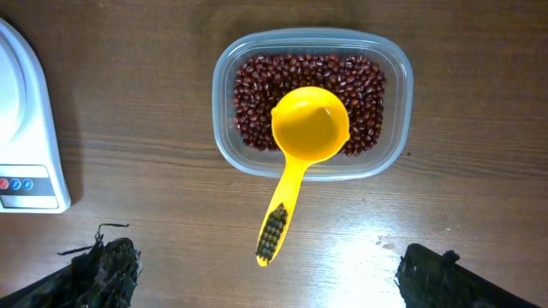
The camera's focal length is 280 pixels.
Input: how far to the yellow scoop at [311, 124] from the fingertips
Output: Approximately 16.0 cm.
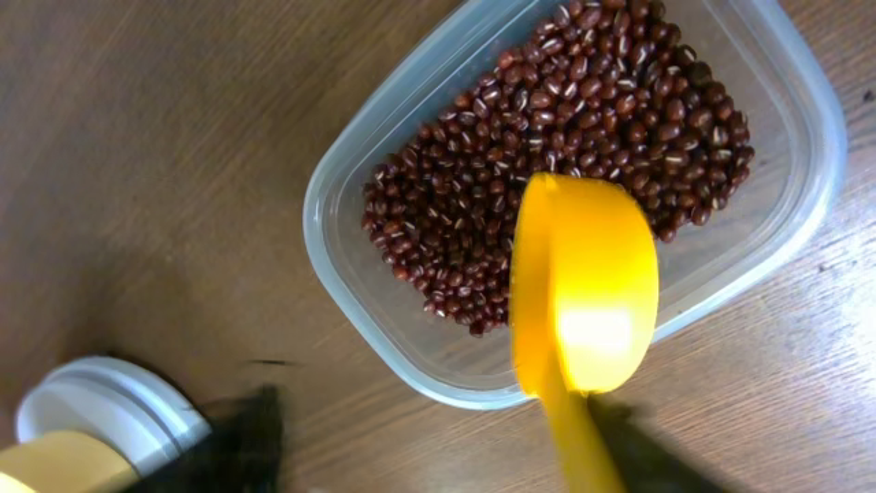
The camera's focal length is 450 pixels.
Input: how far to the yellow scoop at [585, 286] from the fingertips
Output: Approximately 4.1 cm.
